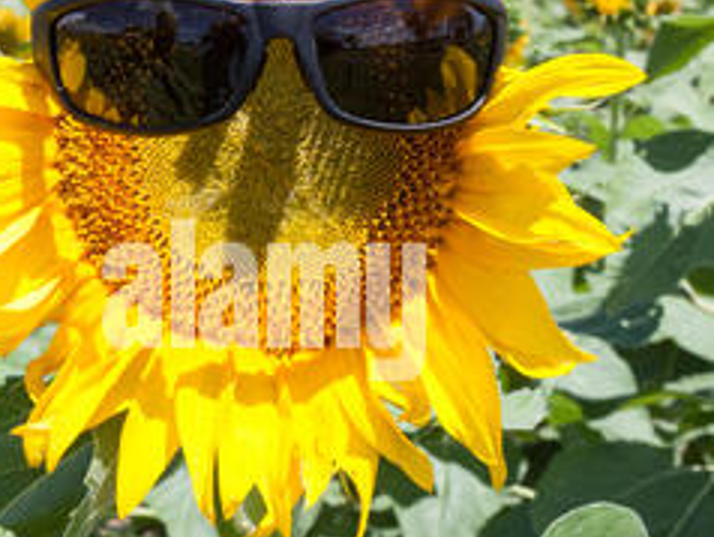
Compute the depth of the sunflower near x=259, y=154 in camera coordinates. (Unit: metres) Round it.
0.63 metres

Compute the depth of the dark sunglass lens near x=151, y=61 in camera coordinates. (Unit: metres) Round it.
0.60 metres

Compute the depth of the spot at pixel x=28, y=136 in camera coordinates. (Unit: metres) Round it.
0.62 metres

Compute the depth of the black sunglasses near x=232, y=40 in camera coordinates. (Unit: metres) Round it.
0.59 metres

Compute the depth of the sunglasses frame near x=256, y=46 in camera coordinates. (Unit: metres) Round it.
0.59 metres

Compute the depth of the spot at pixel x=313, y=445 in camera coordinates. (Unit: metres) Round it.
0.61 metres

